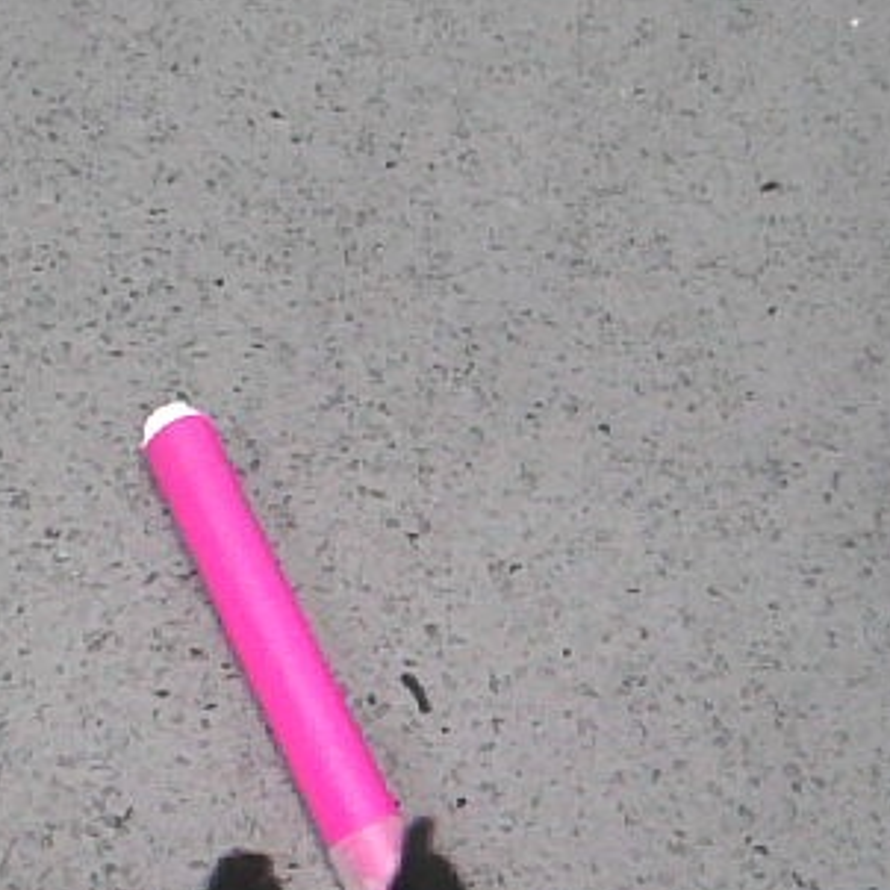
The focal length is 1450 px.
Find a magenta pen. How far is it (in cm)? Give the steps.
Position in the image: (290, 676)
Edge pixels: (250, 678), (316, 647)
Apparent size = sqrt((316 - 250)^2 + (678 - 647)^2) = 73 px
True size ≈ 1.4 cm
Depth = focal length * true size / apparent size = 1450 * 1.4 / 73 = 27.8 cm
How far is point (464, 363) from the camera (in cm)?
33.5
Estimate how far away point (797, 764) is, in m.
0.30
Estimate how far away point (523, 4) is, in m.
0.40
